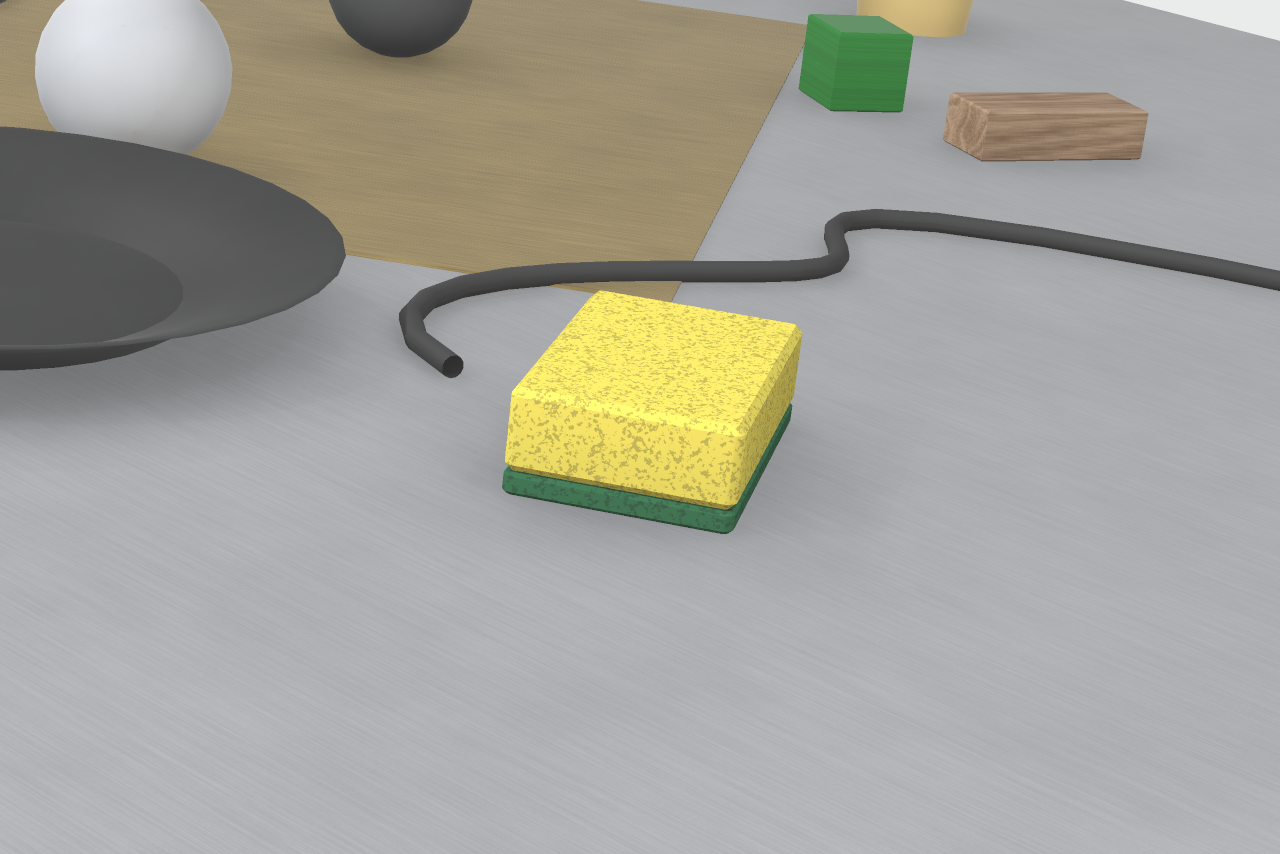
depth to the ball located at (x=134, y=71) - 88.0 centimetres
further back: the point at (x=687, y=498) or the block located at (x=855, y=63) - The block located at (x=855, y=63)
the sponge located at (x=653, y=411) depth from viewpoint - 68.1 centimetres
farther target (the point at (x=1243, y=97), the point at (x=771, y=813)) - The point at (x=1243, y=97)
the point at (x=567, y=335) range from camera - 72.6 centimetres
